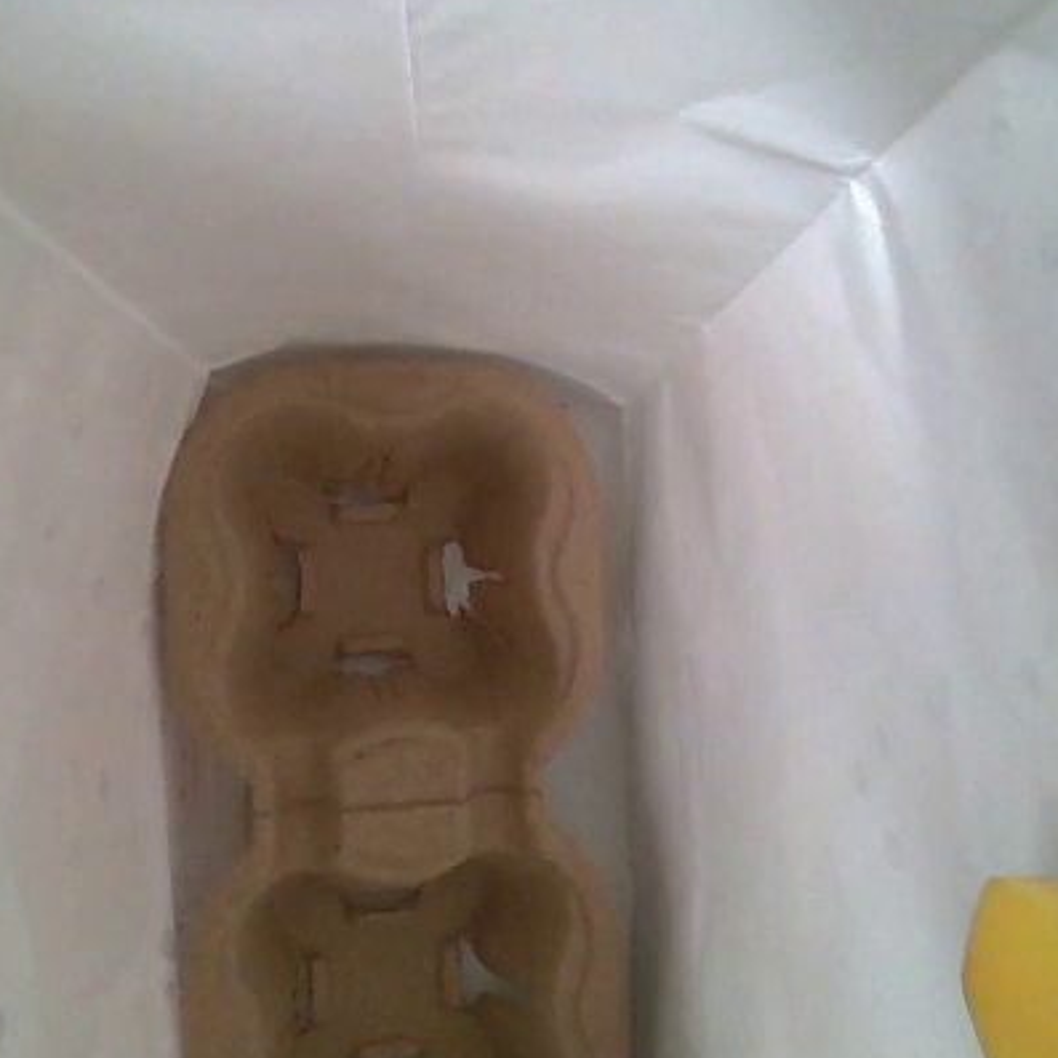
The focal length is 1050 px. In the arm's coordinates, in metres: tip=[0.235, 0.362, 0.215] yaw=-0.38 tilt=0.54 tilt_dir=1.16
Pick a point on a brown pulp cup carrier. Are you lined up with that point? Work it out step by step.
Brown pulp cup carrier: at (379, 552)
Spot straight below the gripper: (436, 746)
Gap right in the image ~ -0.015 m
Gap up in the image ~ 0.048 m
Image right, in the arm's axes = (cos(yaw), sin(yaw)) = (cos(-0.38), sin(-0.38)) = (0.929, -0.371)
Image up, in the arm's axes = (-sin(yaw), cos(yaw)) = (0.371, 0.929)
Move = gap right * image right + gap up * image up = -0.015 * (0.929, -0.371) + 0.048 * (0.371, 0.929) = (0.004, 0.050) m
Goal = tip + move = (0.235, 0.362) + (0.004, 0.050) = (0.239, 0.412) m
Length of the move = sqrt(0.004**2 + 0.050**2) = 0.050 m
Lined up (within 0.02 m)? 0.050 >= 0.02, so no
